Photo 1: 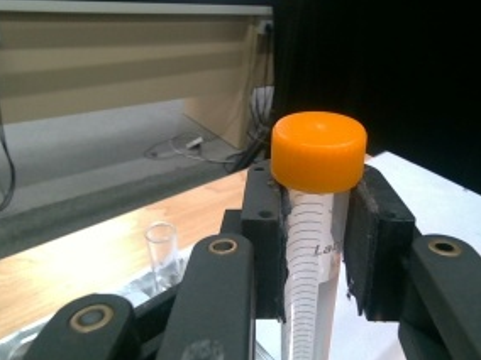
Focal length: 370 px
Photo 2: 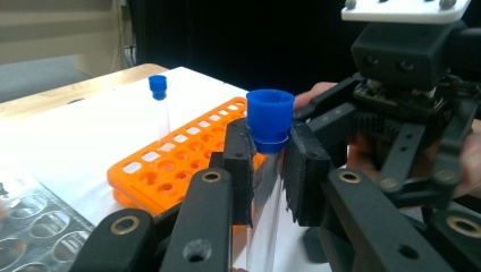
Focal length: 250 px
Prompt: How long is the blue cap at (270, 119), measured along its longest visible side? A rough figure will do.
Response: about 3 cm

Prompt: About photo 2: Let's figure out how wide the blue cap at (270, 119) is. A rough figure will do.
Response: about 2 cm

